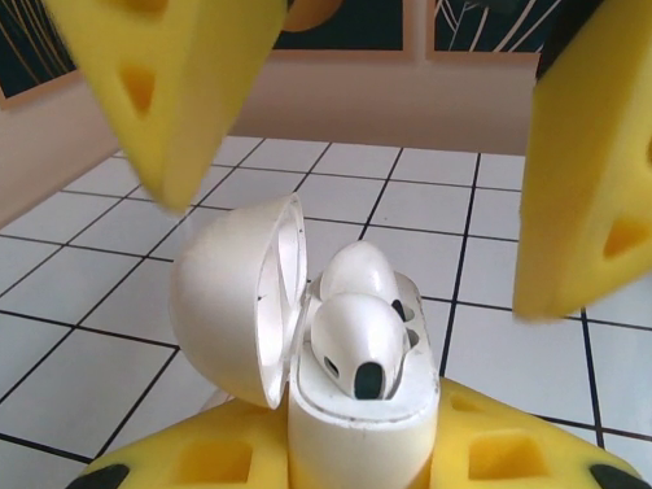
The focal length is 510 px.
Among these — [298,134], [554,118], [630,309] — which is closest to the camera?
[554,118]

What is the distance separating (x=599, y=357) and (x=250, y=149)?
0.503 m

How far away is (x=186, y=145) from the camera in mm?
73

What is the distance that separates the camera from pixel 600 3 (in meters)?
0.081

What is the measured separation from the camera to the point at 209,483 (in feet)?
0.236

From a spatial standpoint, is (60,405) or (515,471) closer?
(515,471)

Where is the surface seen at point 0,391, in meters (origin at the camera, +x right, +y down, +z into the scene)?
(-0.238, 0.107, 0.385)

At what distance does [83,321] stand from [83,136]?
1.273 ft

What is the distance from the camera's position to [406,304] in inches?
3.17

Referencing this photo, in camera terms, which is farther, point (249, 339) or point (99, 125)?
point (99, 125)

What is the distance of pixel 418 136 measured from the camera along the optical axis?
2.390 ft

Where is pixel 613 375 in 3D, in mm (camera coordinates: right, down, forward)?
(199, 90, 348)

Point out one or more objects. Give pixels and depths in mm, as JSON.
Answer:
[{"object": "charging case", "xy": [359, 415], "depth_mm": 62}]

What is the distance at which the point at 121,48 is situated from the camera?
2.55 inches

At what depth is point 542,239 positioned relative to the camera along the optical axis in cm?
7.8

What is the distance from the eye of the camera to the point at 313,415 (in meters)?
0.063

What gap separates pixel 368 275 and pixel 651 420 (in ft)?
1.070
